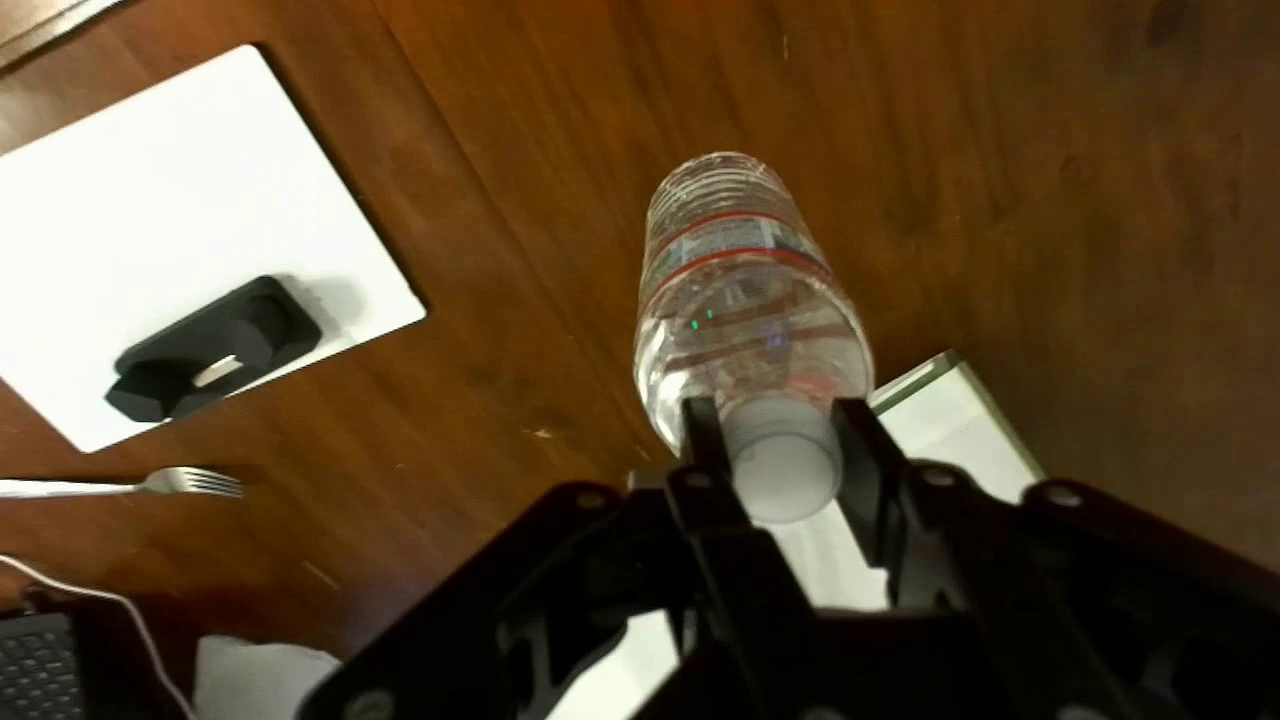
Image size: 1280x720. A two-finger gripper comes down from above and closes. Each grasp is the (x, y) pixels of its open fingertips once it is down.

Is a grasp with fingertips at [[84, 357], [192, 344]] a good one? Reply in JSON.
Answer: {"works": false, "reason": "slips"}

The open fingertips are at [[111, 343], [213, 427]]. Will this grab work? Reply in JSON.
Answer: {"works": false, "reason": "off_balance"}

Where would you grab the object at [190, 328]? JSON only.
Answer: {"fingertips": [[180, 298], [262, 385]]}

